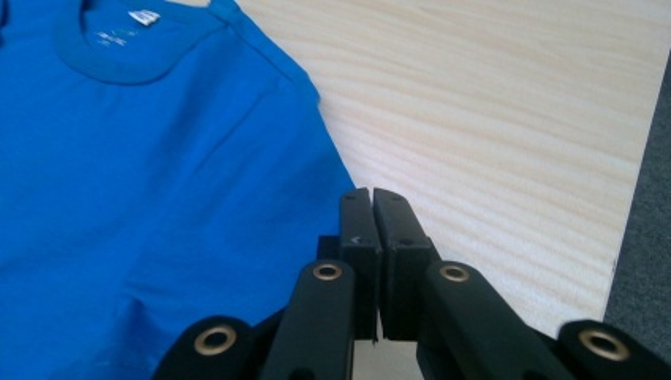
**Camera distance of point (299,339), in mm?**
53 millimeters from the camera.

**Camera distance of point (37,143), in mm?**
166 millimeters from the camera.

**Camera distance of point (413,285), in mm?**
74 millimeters from the camera.

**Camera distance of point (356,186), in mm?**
146 millimeters from the camera.

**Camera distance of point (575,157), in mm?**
149 millimeters from the camera.

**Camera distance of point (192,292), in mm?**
122 millimeters from the camera.

